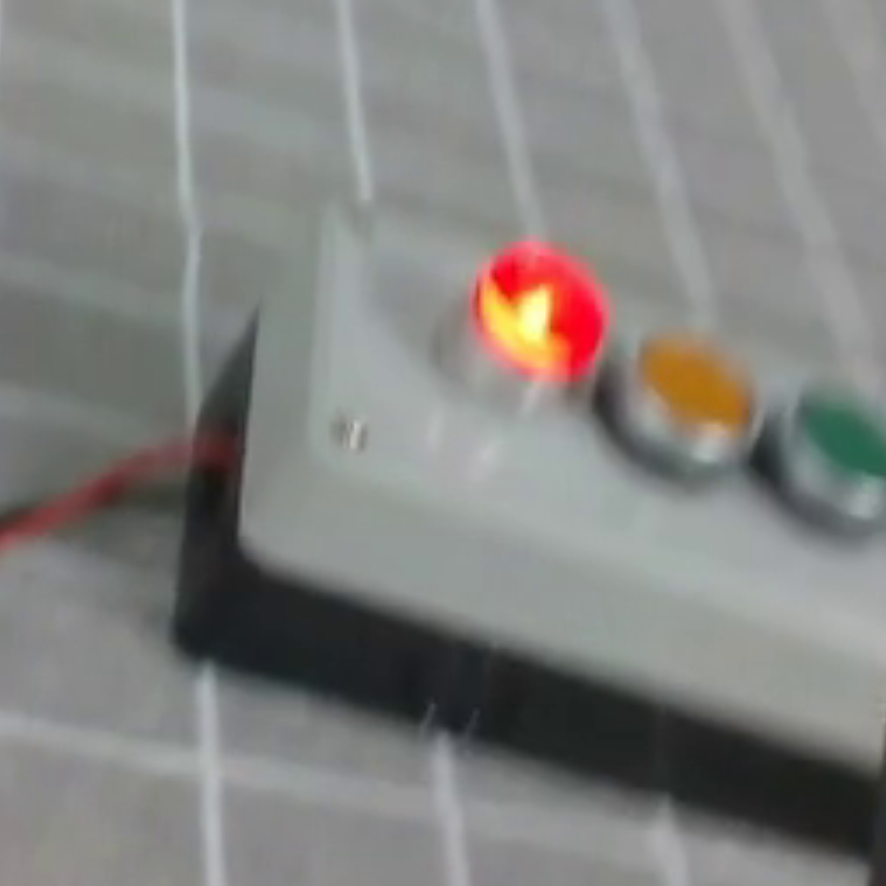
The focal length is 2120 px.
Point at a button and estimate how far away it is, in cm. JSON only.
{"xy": [674, 404], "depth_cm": 37.3}
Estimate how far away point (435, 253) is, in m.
0.396
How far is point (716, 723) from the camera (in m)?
0.392
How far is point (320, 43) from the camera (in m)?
0.549
